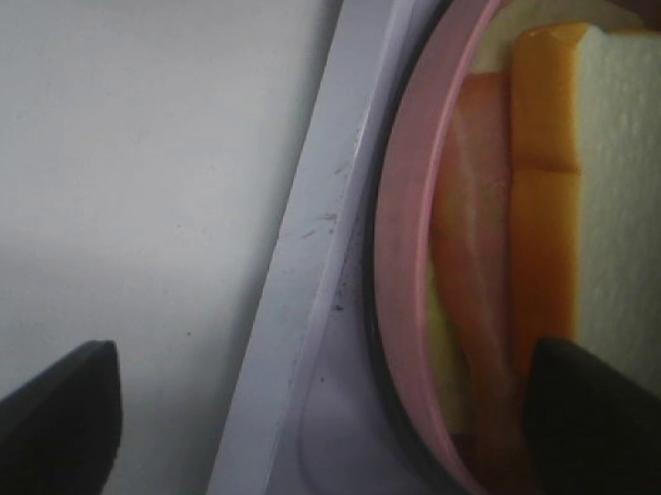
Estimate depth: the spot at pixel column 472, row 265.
202 millimetres.
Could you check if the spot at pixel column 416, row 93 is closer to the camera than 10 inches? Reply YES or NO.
YES.
